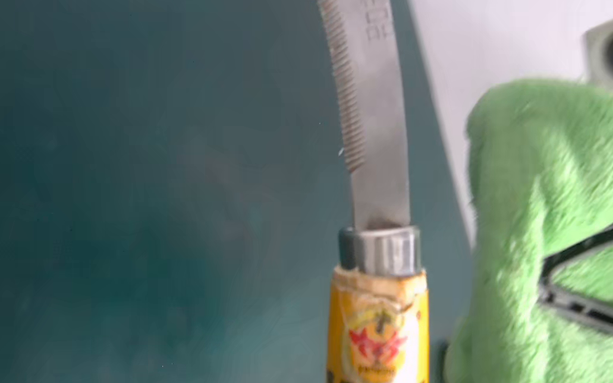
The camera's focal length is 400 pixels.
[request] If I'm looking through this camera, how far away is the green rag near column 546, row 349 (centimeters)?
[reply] About 12.4 cm
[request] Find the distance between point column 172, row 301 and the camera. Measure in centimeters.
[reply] About 18.5 cm
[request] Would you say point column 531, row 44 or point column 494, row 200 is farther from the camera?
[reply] Point column 531, row 44
